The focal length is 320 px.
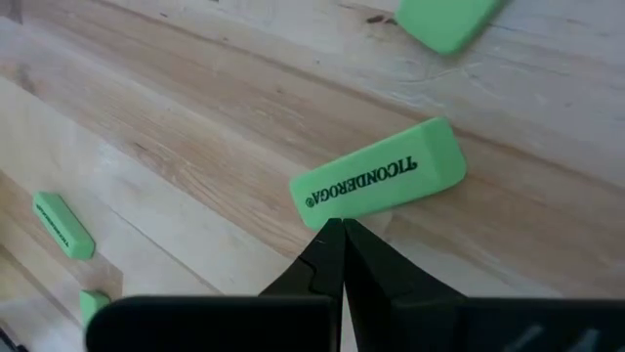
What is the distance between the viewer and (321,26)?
0.11m

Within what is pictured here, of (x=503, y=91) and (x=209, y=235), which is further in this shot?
(x=209, y=235)

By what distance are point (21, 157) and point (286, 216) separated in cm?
25.3

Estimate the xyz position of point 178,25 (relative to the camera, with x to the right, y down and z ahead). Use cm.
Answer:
(-6.1, -6.9, 14.4)

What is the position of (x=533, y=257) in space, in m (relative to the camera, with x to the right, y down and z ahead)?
(0.067, 0.024, 0.095)

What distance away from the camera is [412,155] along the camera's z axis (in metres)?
0.10

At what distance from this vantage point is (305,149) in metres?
0.13

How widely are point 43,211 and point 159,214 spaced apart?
0.12m

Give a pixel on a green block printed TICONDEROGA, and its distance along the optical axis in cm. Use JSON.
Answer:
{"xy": [378, 183], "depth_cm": 10.3}

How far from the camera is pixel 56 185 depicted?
23.6 centimetres

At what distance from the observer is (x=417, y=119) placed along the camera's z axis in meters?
0.10

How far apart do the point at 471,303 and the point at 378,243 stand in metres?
0.05

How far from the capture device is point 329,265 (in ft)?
0.23

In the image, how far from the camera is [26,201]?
0.27 metres

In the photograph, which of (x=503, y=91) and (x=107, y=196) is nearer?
(x=503, y=91)

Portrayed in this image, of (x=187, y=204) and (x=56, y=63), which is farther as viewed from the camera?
(x=56, y=63)

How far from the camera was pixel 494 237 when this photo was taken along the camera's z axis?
0.10 metres
